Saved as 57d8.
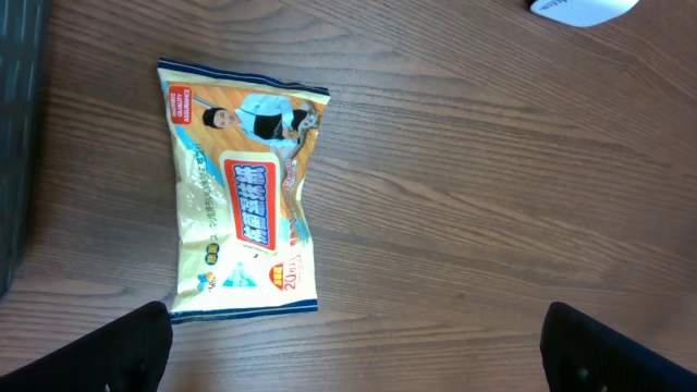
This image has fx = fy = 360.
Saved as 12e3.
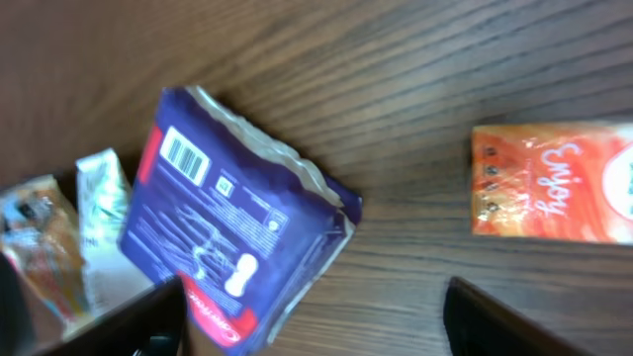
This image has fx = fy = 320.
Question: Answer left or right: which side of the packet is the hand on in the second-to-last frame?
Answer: Right.

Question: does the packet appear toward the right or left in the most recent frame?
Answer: Right.

